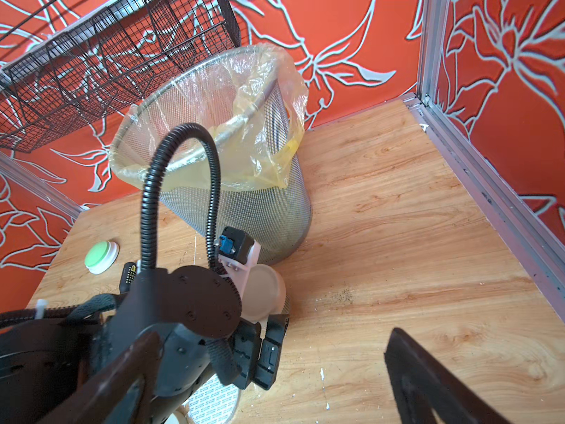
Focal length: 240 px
| nearest to cam (the point at (x=539, y=302)|the point at (x=173, y=401)) | The point at (x=173, y=401) |
| dist the point at (x=173, y=401) to the point at (x=5, y=168) | 97 cm |
| the point at (x=372, y=114) observed depth | 61 cm |
| the point at (x=547, y=154) depth value | 32 cm |
| 3D dist the point at (x=539, y=302) to the point at (x=547, y=154) | 18 cm |
